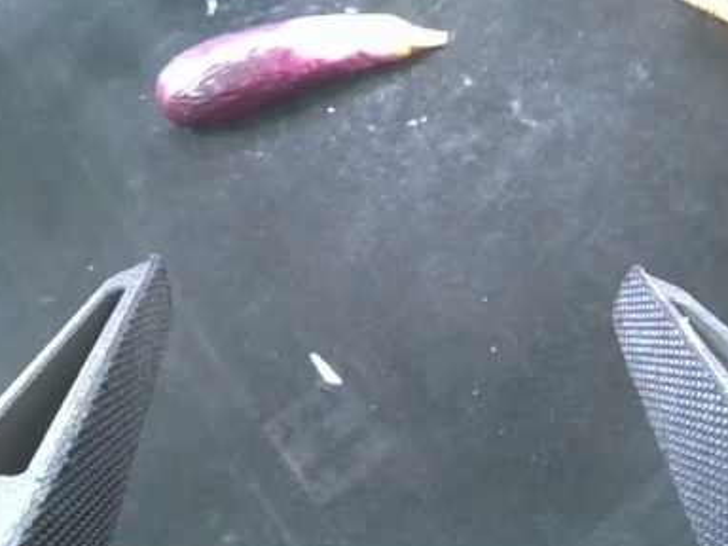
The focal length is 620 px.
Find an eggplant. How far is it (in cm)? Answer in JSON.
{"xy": [285, 63], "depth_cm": 35.0}
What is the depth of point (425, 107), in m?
0.348
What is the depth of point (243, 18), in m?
0.416
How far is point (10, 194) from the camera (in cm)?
41.8
